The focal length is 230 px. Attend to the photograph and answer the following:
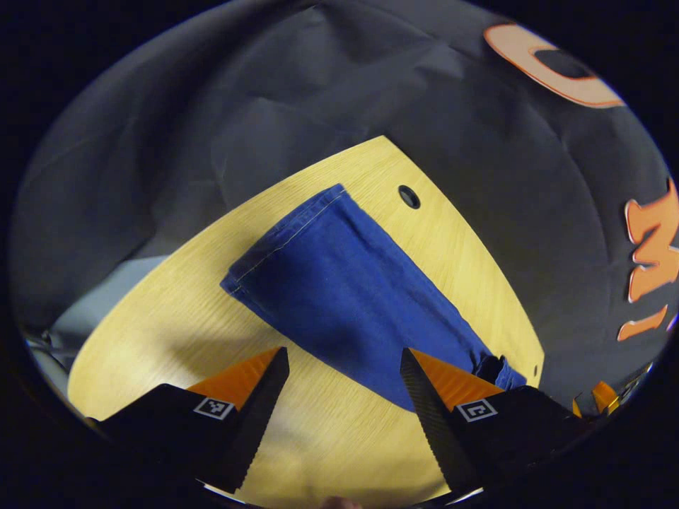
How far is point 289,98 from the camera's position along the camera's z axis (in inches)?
15.09

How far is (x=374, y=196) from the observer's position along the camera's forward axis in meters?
0.384

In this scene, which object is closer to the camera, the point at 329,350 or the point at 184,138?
the point at 329,350

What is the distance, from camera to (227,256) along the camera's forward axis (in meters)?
0.213

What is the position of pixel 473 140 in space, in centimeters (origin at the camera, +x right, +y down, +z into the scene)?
(24.0, -23.7, 30.8)

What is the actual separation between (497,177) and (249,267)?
449 mm

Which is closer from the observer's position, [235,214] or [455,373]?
[455,373]

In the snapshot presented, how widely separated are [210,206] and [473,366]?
87.5 cm

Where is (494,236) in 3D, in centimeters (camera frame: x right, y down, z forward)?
(36.5, -5.0, 44.5)

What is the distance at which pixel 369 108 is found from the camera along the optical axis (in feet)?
1.195

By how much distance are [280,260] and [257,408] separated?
173mm

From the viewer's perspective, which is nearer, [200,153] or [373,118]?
[373,118]

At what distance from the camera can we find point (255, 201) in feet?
0.843

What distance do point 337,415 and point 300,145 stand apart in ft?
1.988

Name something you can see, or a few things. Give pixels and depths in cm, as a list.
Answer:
- bench (191, 318): 16.8 cm

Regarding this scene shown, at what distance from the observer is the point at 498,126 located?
251 mm

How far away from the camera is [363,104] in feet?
1.182

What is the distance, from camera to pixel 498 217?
400 mm
